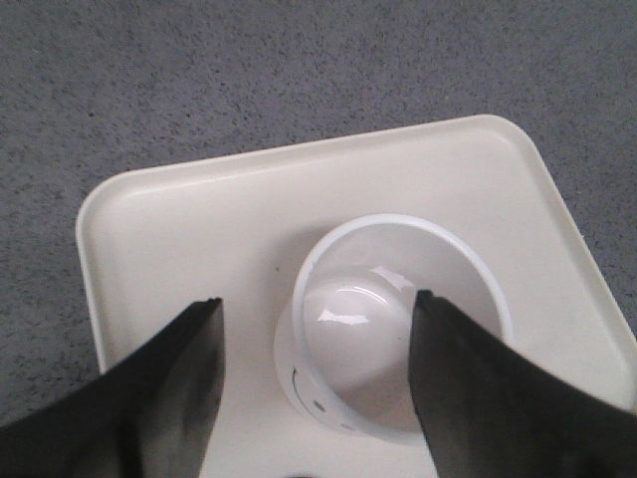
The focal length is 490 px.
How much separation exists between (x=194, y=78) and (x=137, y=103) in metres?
0.041

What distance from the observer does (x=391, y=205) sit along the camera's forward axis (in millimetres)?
318

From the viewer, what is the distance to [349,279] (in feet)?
0.927

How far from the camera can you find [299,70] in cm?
34.8

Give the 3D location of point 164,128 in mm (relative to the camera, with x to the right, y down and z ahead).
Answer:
(-96, -55, 304)

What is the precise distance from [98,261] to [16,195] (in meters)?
0.060

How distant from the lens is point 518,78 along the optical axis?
39.8 cm

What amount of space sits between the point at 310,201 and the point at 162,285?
3.93 inches

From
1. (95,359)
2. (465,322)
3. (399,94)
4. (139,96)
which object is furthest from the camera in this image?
(399,94)

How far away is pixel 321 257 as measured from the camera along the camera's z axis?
0.681 feet

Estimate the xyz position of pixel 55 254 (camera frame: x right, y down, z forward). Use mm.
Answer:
(-140, 20, 260)

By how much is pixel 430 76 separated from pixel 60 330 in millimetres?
300

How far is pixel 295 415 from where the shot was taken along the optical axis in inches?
9.95

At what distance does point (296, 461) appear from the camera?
0.244 metres

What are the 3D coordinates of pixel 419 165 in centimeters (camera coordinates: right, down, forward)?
(6.9, -3.5, 33.5)

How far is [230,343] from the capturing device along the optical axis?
0.261m

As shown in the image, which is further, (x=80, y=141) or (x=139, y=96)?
(x=139, y=96)

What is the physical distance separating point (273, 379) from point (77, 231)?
12.7cm

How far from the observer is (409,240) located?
0.222 m

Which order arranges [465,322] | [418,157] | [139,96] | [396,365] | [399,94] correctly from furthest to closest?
[399,94] → [418,157] → [139,96] → [396,365] → [465,322]

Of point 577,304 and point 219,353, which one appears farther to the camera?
point 577,304

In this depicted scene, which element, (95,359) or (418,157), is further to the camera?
(418,157)

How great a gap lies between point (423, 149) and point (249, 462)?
0.222 m
